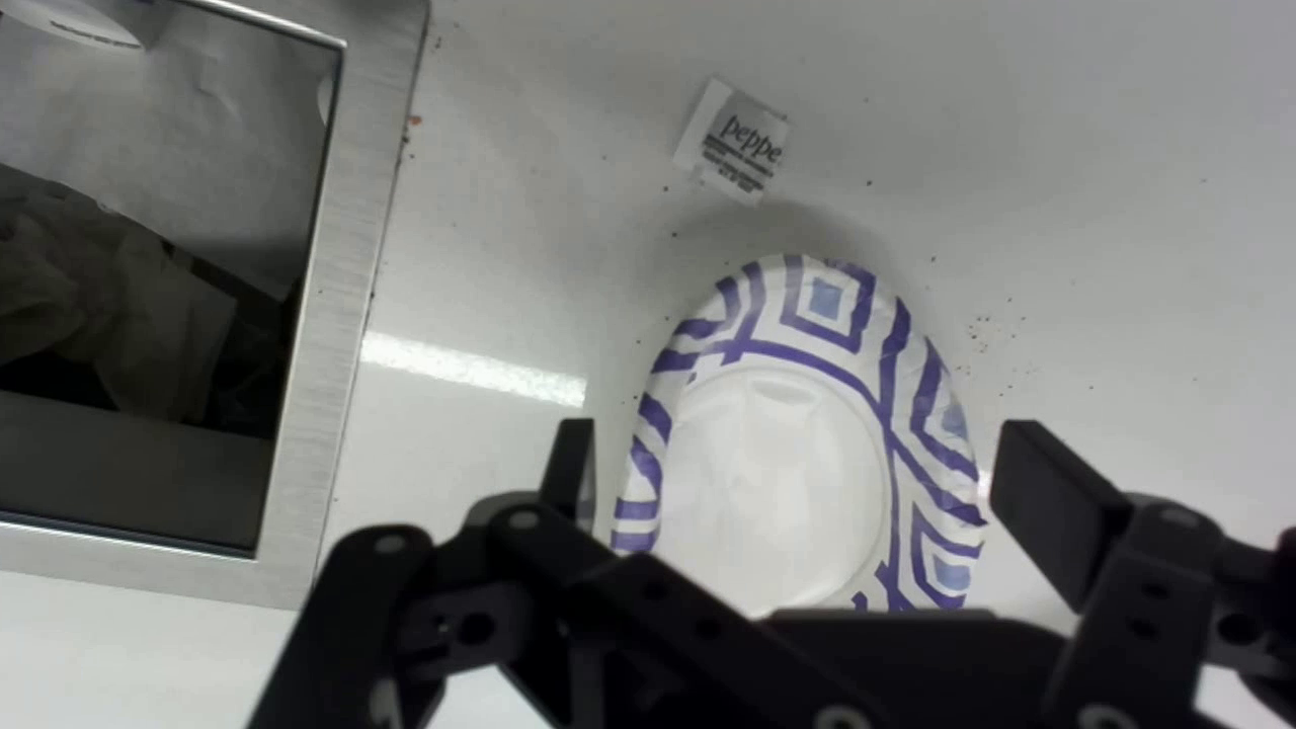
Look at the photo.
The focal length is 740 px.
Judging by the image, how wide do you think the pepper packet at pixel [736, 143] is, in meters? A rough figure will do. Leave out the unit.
0.03
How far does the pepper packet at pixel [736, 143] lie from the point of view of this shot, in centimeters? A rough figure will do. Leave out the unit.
22
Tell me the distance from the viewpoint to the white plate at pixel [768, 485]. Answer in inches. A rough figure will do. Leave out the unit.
10
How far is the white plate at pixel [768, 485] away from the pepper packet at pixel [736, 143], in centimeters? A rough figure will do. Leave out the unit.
11
